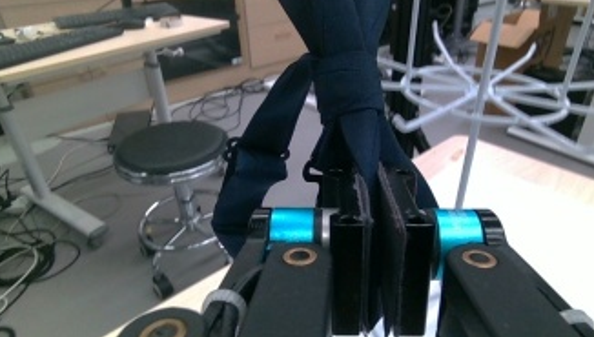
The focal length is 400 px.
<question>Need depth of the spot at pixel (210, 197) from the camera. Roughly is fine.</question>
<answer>1612 millimetres</answer>
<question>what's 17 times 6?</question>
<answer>17 times 6 is 102.</answer>
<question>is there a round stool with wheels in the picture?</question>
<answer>yes, there's a round stool on wheels over on the left.</answer>
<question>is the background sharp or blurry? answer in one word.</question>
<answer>blurry</answer>
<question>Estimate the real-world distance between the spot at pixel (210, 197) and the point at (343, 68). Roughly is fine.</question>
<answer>1551 millimetres</answer>
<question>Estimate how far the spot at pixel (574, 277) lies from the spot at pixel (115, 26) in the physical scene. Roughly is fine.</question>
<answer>1518 millimetres</answer>
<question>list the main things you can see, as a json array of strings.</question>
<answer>["gripper", "dark blue fabric", "stool", "desk", "keyboard", "cables", "white metal rack", "cardboard box"]</answer>
